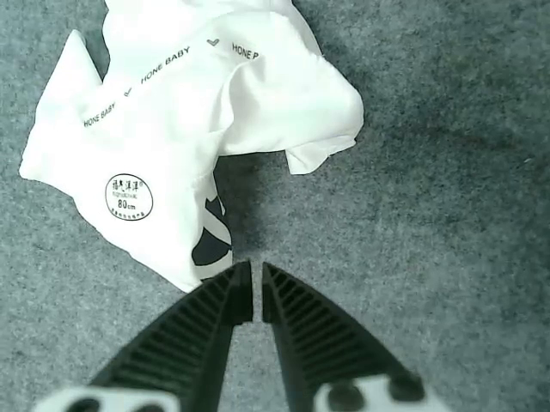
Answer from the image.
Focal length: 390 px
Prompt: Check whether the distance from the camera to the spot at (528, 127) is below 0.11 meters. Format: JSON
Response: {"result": false}

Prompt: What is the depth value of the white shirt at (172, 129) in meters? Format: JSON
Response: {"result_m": 0.172}

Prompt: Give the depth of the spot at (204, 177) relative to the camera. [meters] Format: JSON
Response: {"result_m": 0.177}

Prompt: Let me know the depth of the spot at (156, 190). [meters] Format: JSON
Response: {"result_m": 0.170}

